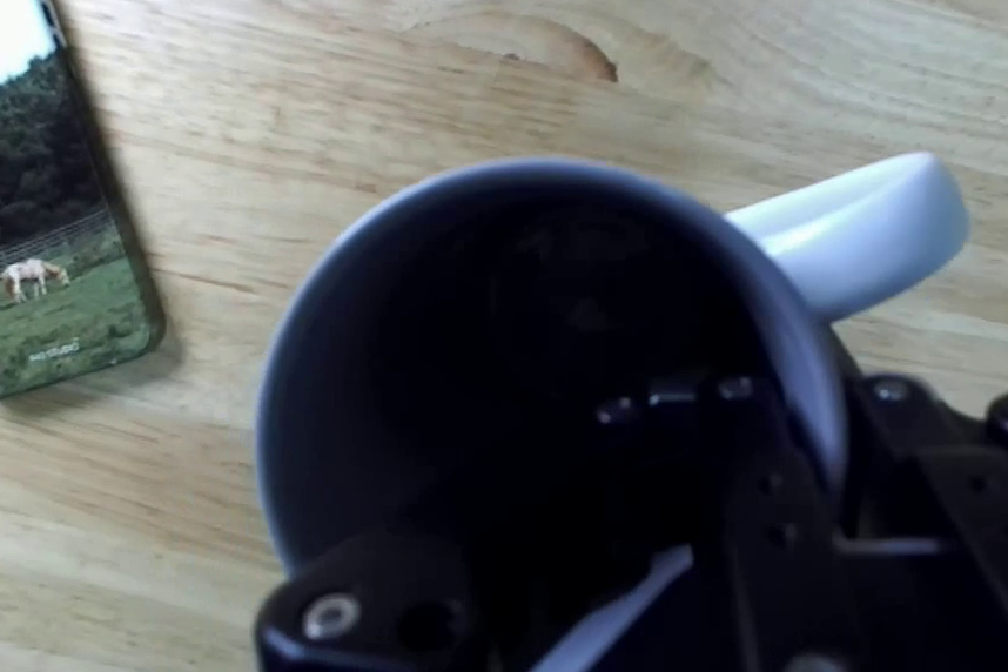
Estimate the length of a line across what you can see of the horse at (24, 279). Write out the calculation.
True size ~ 2.2 cm
Endpoints: (4, 286), (62, 267)
Apparent size = sqrt((62 - 4)**2 + (286 - 267)**2) = 61 px
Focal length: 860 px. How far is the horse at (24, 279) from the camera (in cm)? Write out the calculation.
Depth = focal length * true size / apparent size = 860 * 2.2 / 61 = 31.0 cm
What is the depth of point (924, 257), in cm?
15.4
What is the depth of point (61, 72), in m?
0.295
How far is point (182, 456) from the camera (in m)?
0.319
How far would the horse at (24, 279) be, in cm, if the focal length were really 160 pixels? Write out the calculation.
Depth = focal length * true size / apparent size = 160 * 2.2 / 61 = 5.8 cm
